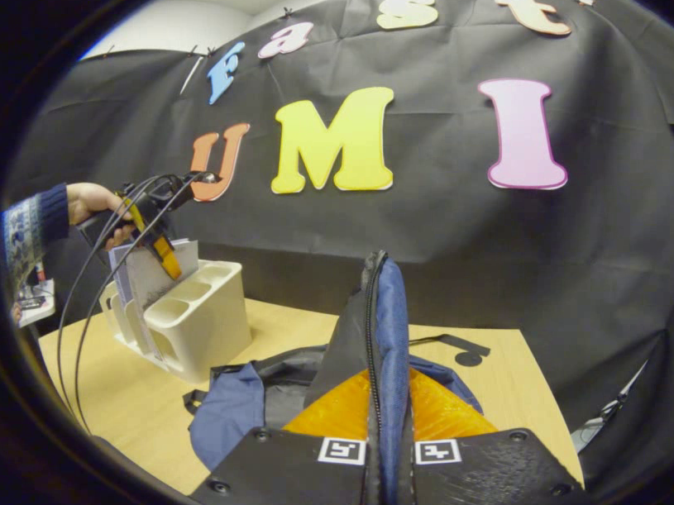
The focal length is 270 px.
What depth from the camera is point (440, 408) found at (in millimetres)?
87

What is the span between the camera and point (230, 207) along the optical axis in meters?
0.819

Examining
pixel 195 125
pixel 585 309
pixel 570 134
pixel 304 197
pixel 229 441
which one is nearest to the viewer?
pixel 229 441

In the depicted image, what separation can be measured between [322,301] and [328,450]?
2.155ft

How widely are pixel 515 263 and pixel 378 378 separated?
50.7cm

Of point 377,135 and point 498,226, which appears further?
point 377,135

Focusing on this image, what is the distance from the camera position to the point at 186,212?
95.7 cm

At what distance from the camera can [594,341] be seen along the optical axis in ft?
1.259

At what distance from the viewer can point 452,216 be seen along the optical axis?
1.688 ft

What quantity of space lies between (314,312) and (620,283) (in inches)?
30.91

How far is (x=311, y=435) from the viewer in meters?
0.069

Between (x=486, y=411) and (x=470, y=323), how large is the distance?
297mm

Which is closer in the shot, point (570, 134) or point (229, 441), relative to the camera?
point (229, 441)

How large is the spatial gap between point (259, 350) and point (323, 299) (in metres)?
0.241

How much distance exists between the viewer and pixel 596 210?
1.172ft

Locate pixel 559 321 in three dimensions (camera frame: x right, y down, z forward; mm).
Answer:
(494, 173, 442)

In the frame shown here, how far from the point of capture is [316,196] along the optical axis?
26.27 inches

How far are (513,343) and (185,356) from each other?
25.63 inches

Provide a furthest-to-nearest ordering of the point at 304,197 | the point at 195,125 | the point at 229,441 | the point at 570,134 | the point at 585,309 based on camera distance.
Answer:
the point at 195,125 > the point at 304,197 > the point at 585,309 > the point at 570,134 > the point at 229,441

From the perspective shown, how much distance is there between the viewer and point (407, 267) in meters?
0.581

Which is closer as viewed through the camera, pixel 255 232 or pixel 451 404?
pixel 451 404

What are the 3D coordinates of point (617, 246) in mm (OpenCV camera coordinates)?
(573, -30, 339)

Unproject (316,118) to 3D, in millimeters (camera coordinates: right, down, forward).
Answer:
(-71, -405, 650)
